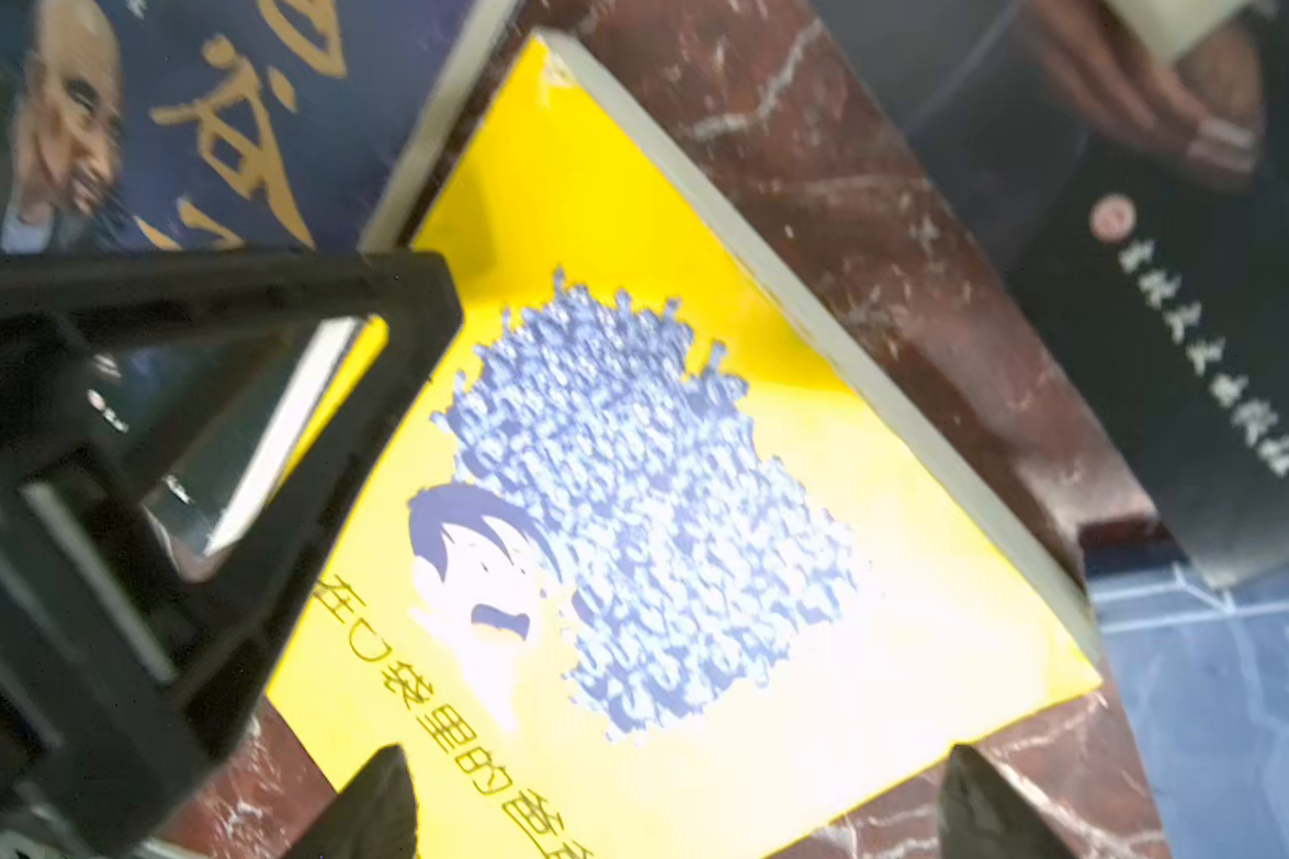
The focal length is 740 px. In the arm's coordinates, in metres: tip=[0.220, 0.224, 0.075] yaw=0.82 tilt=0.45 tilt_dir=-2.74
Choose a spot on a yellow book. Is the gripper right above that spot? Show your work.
Yellow book: pixel (663, 511)
Going straight down, the gripper lands at: (790, 561)
Offset right in the image ≈ -0.027 m
Offset up in the image ≈ 0.004 m
Image right, in the arm's axes = (cos(yaw), sin(yaw)) = (cos(0.82), sin(0.82)) = (0.682, 0.731)
Image up, in the arm's axes = (-sin(yaw), cos(yaw)) = (-0.731, 0.682)
Move = offset right * image right + offset up * image up = -0.027 * (0.682, 0.731) + 0.004 * (-0.731, 0.682) = (-0.021, -0.017) m
Goal = tip + move = (0.220, 0.224) + (-0.021, -0.017) = (0.199, 0.207) m
Distance to move = sqrt((-0.021)^2 + (-0.017)^2) = 0.027 m
Lined up (within 0.02 m)? 0.027 >= 0.02, so no
